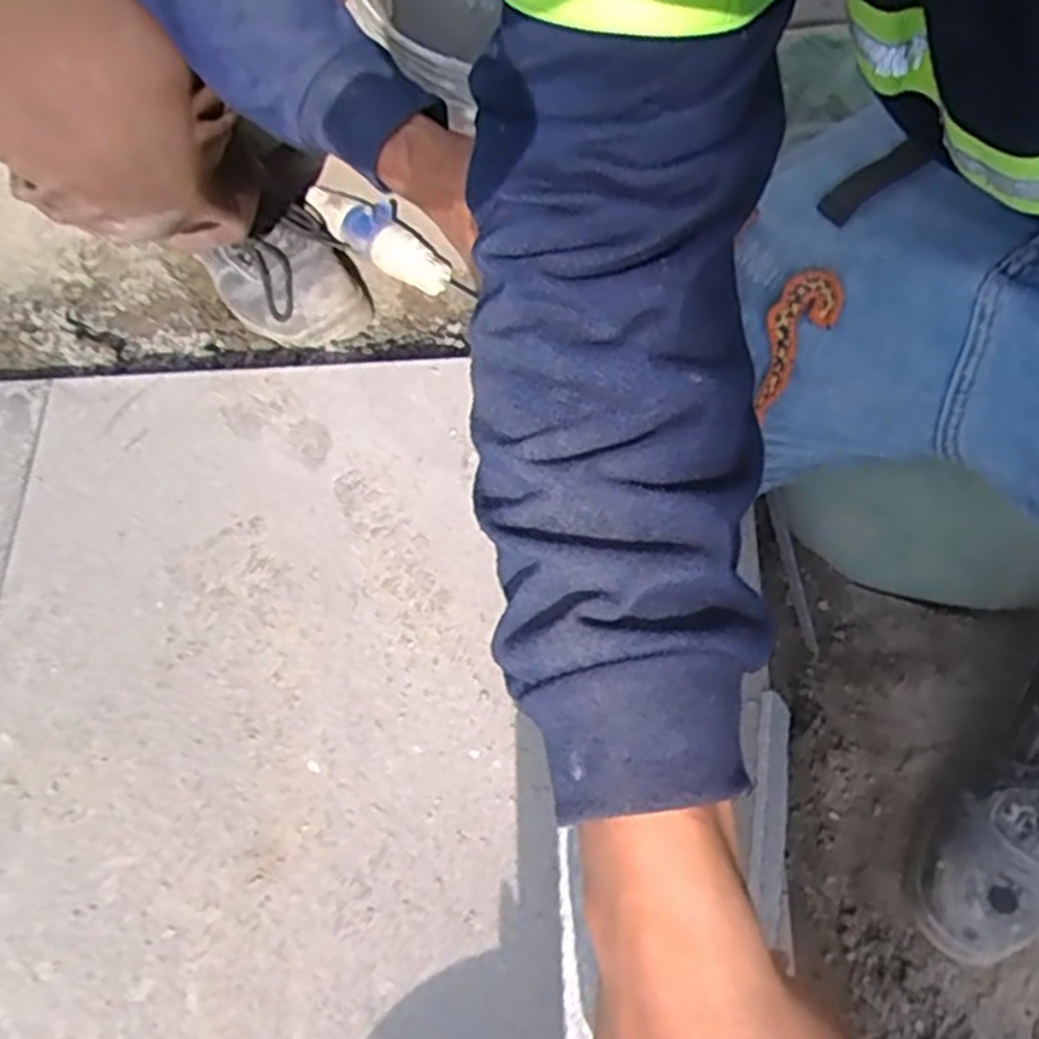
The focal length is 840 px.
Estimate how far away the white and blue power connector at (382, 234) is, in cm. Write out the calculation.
Edges: (316, 186), (456, 282)
Actual span ≈ 17.5 cm
Span in the image = √((456 - 316)² + (282 - 186)²) = 170 px
Depth = focal length · actual span / span in the image = 840 · 17.5 / 170 = 86.5 cm
